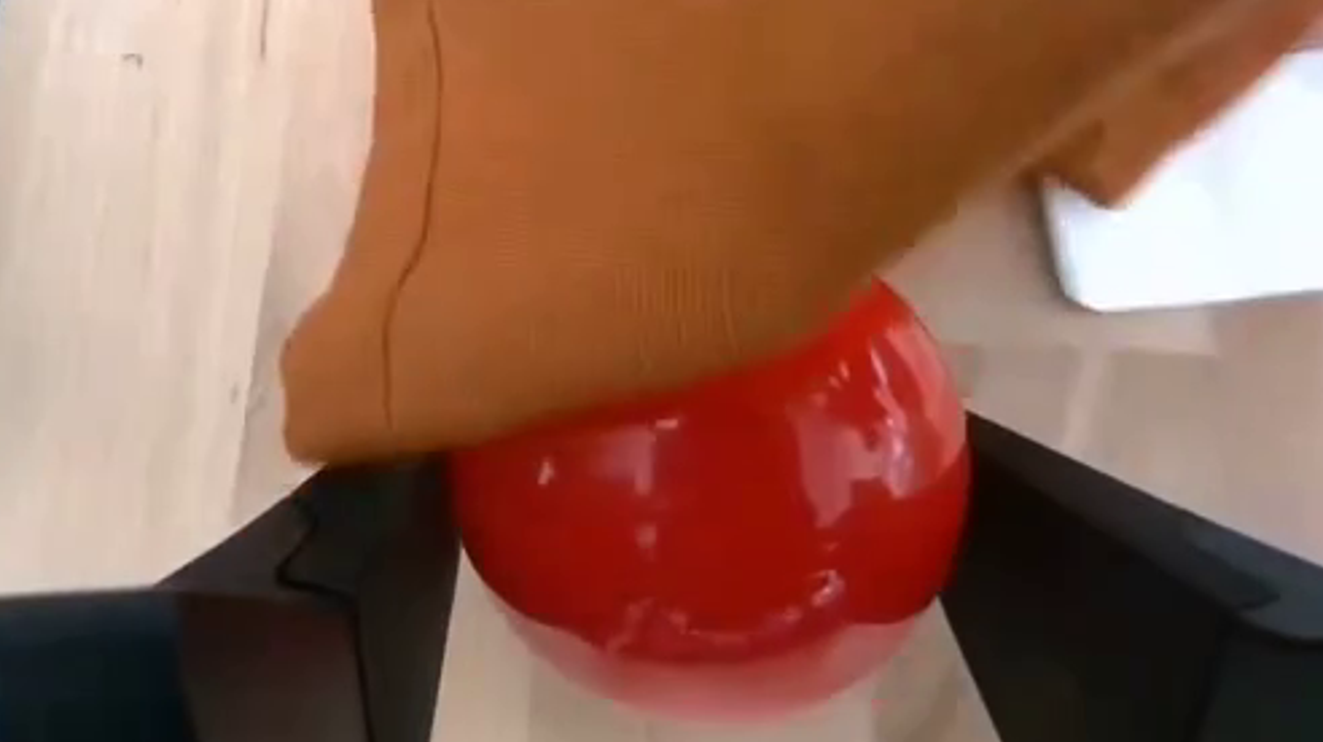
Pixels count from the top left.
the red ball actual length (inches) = 2
